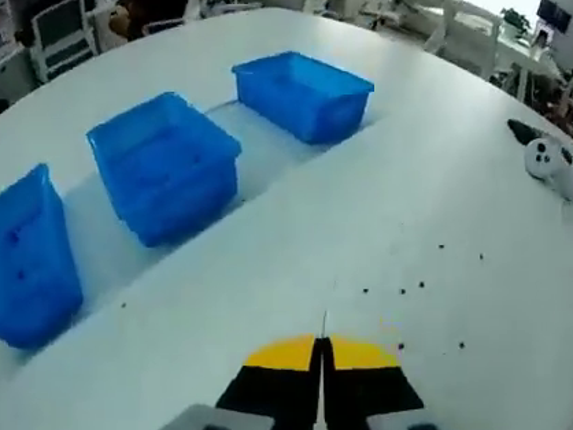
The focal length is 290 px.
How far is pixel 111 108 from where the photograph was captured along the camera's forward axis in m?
0.400

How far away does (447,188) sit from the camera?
0.965ft

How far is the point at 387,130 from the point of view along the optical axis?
0.362 metres

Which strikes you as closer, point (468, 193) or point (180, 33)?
point (468, 193)

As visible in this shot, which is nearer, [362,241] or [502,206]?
[362,241]

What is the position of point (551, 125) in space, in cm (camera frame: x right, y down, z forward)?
(65.0, -22.2, 46.3)

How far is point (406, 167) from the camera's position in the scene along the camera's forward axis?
31.3 cm

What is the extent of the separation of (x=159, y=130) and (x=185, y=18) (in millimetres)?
1744

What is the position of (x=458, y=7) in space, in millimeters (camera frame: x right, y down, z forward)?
(1222, -1537, 1433)

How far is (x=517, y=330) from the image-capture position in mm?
183

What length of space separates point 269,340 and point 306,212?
0.399 ft

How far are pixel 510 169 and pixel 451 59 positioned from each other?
5.861 ft

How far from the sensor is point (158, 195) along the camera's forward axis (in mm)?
212

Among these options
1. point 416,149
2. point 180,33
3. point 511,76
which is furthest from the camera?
point 511,76

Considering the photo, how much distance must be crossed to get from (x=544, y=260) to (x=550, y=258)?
0.014 meters

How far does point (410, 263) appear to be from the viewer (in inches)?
9.14

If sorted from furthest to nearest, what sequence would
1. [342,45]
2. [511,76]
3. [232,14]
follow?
[511,76]
[232,14]
[342,45]

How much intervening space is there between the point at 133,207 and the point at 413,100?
442 millimetres

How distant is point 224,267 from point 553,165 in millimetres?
484

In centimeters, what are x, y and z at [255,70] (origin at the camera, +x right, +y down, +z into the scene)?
(-5.0, -21.3, 39.1)

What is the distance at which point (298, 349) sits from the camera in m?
0.098

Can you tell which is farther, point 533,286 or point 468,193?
point 468,193

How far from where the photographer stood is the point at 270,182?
29.1 centimetres
